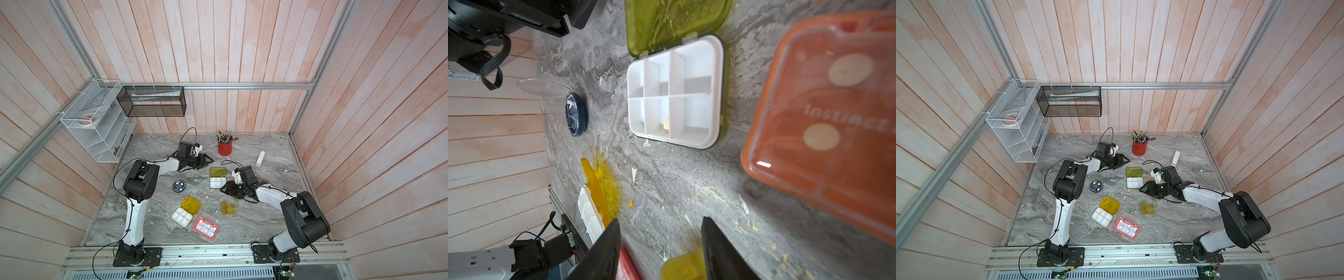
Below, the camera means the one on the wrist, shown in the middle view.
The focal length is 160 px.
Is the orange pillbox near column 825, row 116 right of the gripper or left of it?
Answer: right
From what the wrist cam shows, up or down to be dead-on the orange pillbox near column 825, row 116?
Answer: up
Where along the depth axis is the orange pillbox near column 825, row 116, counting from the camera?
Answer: 65 mm
